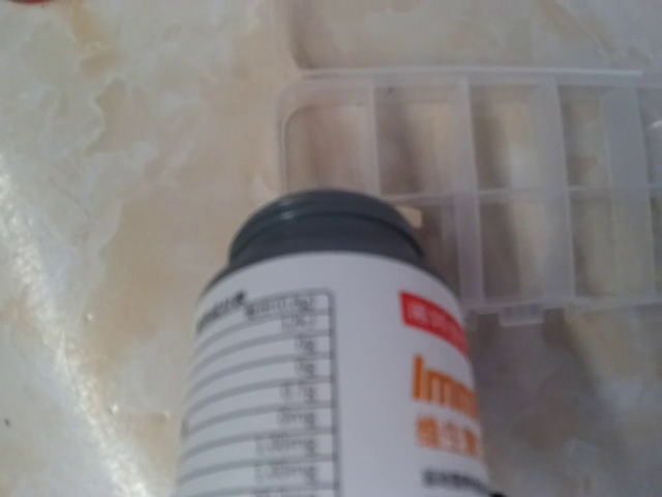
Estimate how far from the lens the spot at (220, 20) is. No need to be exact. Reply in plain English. The spot at (220, 20) sits about 152 mm away.
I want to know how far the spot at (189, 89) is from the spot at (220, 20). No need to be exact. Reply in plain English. Looks like 24 mm.
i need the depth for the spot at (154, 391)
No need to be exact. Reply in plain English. Maybe 147 mm.
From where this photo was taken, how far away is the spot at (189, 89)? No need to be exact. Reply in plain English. It's about 151 mm away.
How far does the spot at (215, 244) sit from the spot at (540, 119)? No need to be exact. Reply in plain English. Around 105 mm.
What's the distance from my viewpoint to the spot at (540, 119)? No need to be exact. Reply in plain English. Around 154 mm.
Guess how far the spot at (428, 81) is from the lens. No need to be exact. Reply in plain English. Approximately 153 mm.
